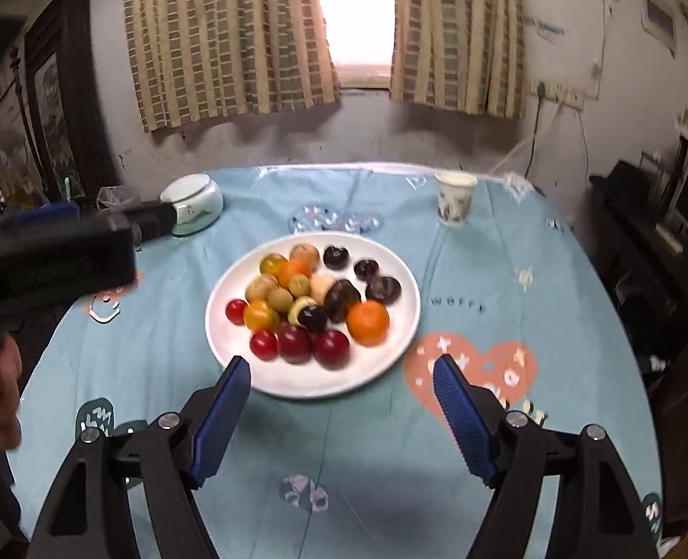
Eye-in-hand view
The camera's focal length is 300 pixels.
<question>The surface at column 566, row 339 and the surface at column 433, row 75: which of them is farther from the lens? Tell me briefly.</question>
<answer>The farther one is the surface at column 433, row 75.</answer>
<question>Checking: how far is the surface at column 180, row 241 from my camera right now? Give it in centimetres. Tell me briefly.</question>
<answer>Maybe 50.6 centimeters.</answer>
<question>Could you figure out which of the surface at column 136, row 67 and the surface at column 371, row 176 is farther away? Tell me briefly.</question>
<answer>The surface at column 136, row 67 is further away.</answer>
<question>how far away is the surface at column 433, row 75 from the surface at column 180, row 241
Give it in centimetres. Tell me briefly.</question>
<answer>~85.6 centimeters</answer>
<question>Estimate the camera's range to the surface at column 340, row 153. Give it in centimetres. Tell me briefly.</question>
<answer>I'd estimate 111.3 centimeters.</answer>
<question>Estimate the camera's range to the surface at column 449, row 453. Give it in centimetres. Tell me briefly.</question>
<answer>That's 23.4 centimeters.</answer>
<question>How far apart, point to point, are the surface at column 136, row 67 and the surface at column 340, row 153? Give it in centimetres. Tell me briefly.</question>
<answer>Around 100.7 centimeters, point to point.</answer>
